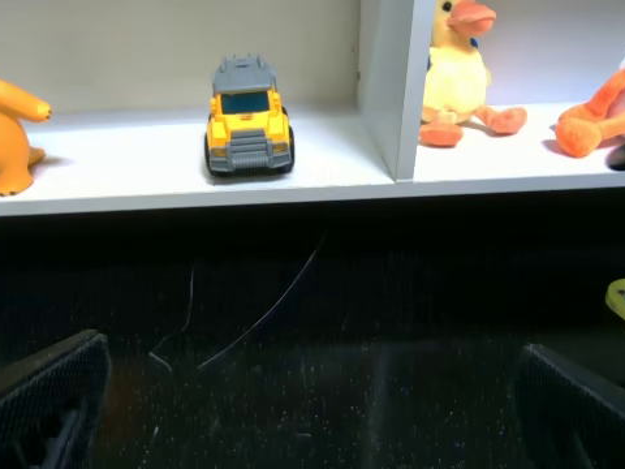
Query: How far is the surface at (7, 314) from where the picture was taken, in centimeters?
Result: 32.2 centimeters
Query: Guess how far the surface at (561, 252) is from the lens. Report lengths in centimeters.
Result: 38.2 centimeters
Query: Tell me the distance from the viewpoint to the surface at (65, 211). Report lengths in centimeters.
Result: 28.6 centimeters
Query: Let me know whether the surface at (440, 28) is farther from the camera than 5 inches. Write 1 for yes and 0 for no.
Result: 1
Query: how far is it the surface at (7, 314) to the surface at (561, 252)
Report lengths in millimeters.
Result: 470 millimeters
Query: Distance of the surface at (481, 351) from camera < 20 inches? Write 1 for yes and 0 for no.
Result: 1
